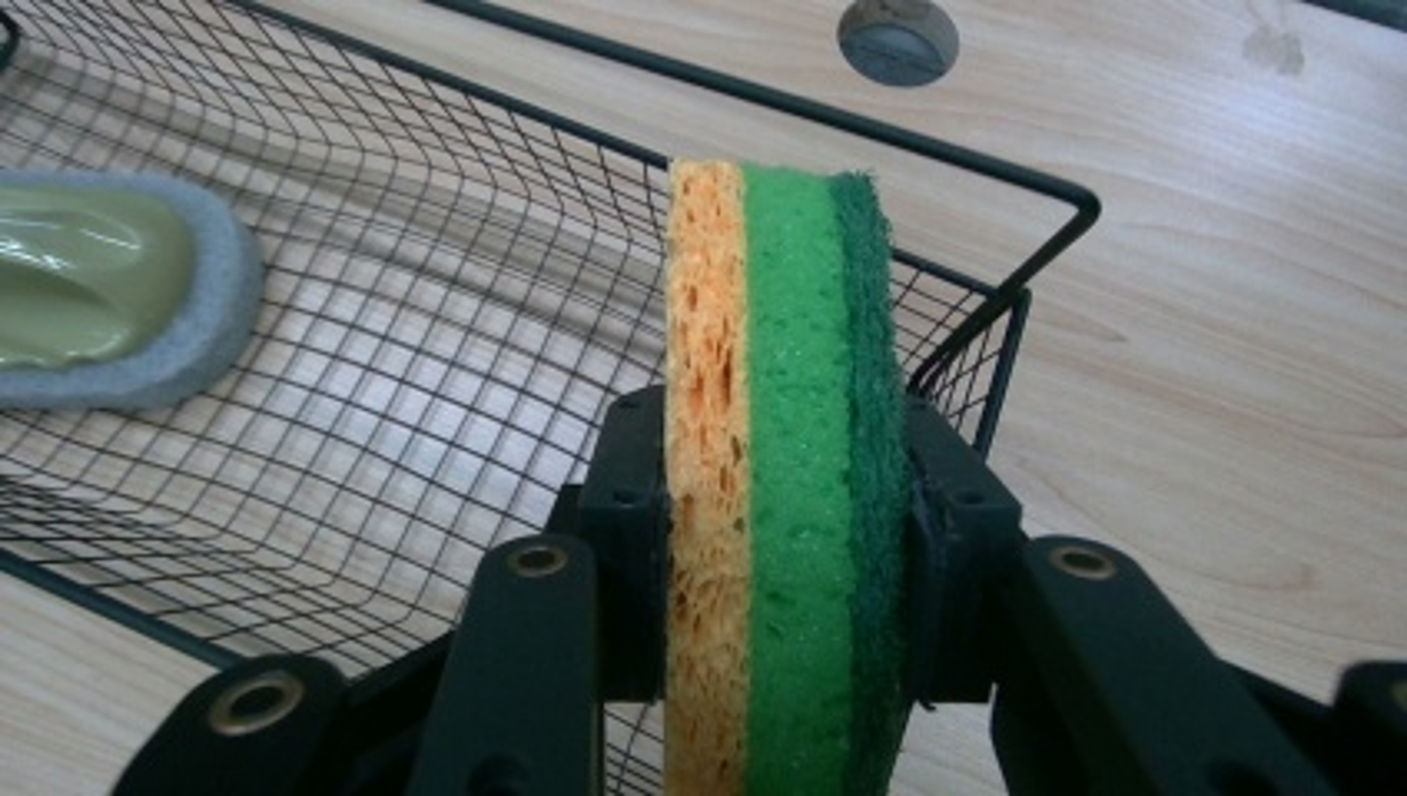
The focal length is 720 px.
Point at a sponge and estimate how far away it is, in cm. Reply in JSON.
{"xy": [784, 396], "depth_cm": 7.9}
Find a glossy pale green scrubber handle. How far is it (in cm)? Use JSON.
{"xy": [94, 240], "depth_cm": 21.0}
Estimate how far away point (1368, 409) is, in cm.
24.6
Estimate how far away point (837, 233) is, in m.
0.086
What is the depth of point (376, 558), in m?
0.224
